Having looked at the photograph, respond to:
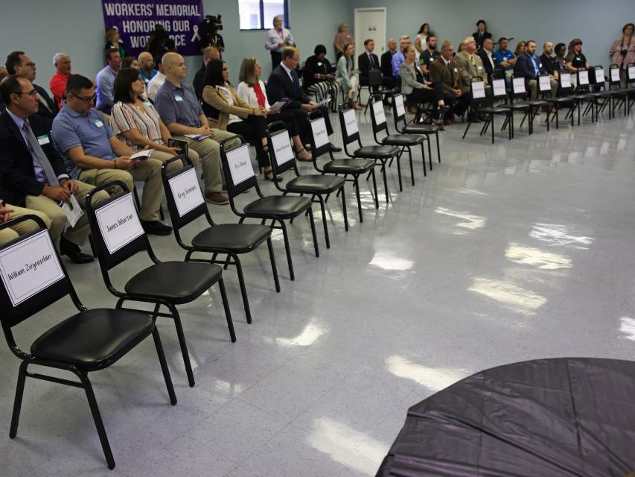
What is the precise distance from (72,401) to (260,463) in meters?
0.98

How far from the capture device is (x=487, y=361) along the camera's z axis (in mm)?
2704

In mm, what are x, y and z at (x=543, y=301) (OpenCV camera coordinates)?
(1360, 379, 3311)

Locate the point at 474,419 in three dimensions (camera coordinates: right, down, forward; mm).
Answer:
(400, 462, 1396)

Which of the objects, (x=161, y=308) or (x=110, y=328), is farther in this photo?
(x=161, y=308)

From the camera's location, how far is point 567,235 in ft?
14.4

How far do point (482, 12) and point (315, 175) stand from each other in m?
10.8

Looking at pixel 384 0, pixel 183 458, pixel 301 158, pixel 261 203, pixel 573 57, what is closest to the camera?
pixel 183 458

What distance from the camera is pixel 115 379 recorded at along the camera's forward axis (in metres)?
2.60

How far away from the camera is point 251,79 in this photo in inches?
241

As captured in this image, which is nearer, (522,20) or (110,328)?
(110,328)

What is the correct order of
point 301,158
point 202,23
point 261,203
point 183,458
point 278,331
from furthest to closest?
point 202,23 > point 301,158 > point 261,203 > point 278,331 > point 183,458

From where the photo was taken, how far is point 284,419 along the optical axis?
2.30 m

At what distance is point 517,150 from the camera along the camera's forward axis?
7.44 m

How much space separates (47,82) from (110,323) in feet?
21.4

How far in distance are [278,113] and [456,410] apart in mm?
5450

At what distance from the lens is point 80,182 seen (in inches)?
154

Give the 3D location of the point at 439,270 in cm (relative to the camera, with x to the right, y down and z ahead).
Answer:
(84, 22, 376)

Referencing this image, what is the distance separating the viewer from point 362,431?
223 centimetres

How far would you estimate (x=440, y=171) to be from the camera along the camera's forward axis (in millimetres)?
6318

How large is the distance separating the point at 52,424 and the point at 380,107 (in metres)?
4.53

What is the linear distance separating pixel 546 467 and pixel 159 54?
8.52 meters

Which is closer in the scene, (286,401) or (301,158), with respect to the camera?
(286,401)
